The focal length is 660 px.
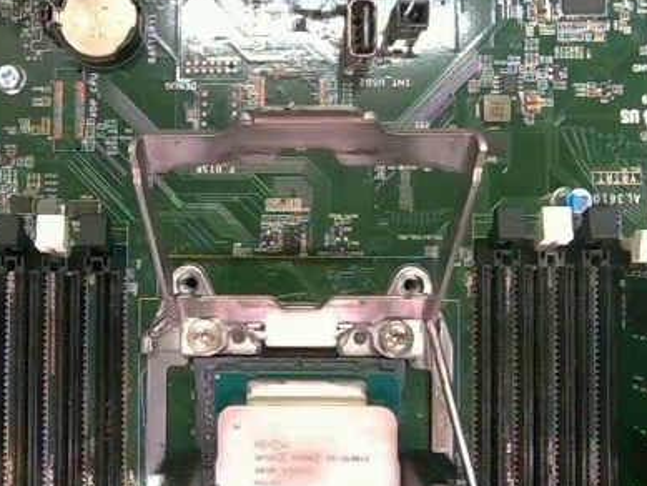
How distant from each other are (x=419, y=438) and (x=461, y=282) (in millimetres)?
40

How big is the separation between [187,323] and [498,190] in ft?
0.28

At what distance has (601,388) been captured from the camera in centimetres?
16.8

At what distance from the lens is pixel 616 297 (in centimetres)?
16.5

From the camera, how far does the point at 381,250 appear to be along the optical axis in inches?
6.62

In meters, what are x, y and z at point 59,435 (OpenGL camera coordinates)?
(-0.066, -0.048, -0.161)

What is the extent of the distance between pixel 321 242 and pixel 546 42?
0.08m

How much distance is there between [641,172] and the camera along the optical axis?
0.17 m

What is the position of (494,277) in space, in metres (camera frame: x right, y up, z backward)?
(0.042, -0.008, -0.168)

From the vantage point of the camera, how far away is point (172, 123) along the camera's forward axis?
0.16 meters

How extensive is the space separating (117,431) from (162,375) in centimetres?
1.8

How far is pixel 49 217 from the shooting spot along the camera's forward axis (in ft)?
0.48

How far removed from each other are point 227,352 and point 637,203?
10.9 centimetres

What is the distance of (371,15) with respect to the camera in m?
0.16

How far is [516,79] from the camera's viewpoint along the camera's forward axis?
16.9cm

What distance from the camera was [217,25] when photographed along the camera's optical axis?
0.544 feet

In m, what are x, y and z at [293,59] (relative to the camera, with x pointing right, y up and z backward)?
(-0.008, 0.047, -0.167)

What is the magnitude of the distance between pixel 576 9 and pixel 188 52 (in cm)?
9.9
